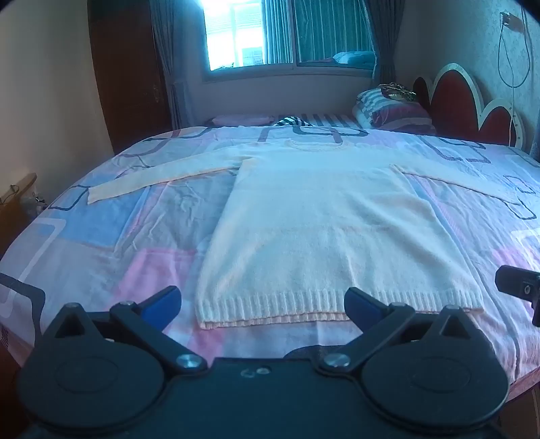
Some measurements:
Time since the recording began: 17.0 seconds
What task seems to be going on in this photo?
Folding a garment
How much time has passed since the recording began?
17.0 seconds have passed since the recording began.
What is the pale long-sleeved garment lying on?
The pale long-sleeved garment is lying on the bed.
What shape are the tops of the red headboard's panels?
The tops of the headboard's panels are rounded, like arches.
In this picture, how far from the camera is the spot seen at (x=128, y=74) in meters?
approximately 1.89 m
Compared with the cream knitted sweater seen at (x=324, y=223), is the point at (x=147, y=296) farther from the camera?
no
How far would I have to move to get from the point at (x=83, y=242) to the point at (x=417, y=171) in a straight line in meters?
approximately 0.71 m
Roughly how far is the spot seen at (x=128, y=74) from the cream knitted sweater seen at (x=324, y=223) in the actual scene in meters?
approximately 2.62 m
